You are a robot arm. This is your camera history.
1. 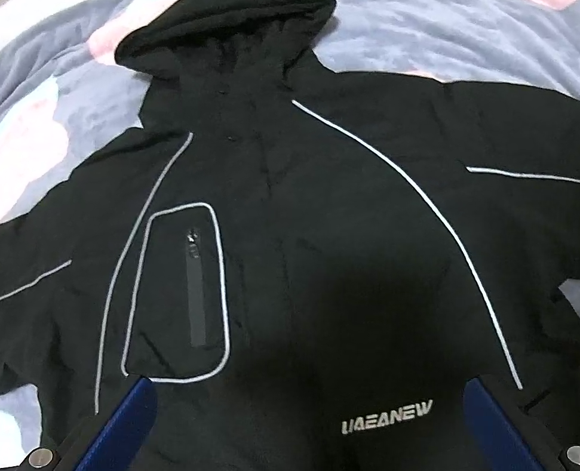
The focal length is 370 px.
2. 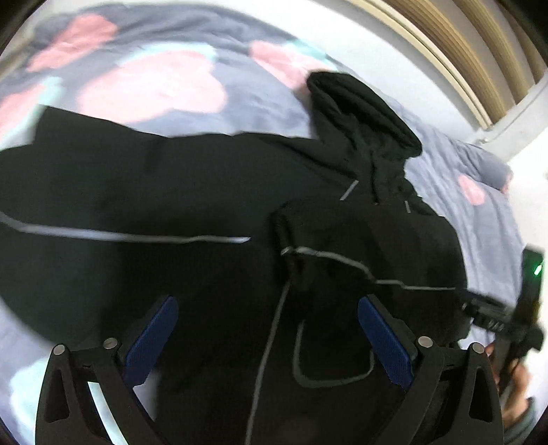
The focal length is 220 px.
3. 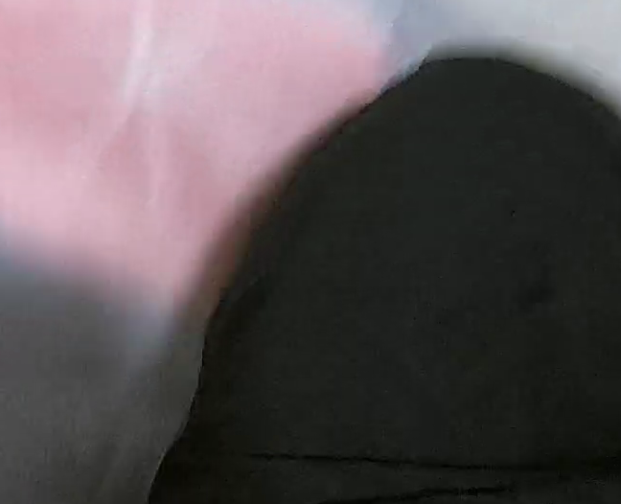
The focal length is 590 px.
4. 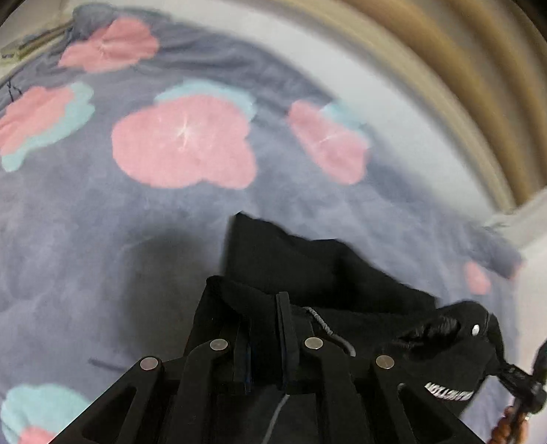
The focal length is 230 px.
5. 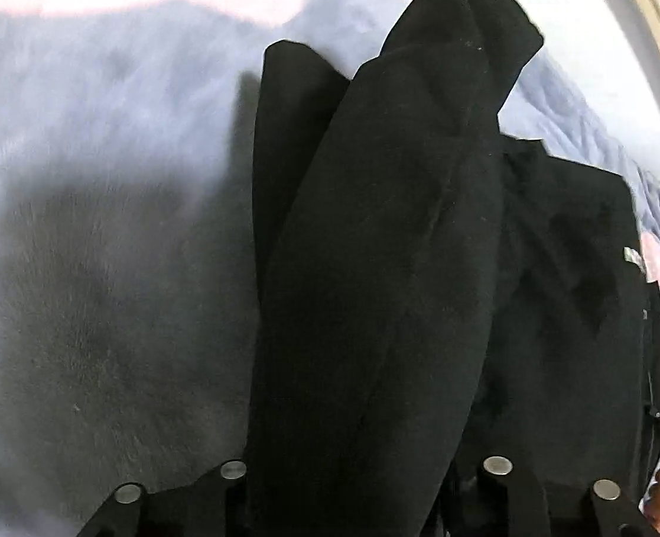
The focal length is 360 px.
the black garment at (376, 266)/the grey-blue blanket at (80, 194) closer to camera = black garment
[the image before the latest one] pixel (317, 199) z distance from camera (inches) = 15.5
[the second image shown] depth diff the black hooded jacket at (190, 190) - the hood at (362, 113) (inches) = -6.1
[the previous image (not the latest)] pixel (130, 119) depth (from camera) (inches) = 11.8
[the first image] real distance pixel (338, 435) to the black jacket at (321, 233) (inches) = 6.4
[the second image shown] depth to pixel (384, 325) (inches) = 3.1
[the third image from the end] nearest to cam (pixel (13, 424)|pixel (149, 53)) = pixel (13, 424)
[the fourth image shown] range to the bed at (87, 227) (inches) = 8.3
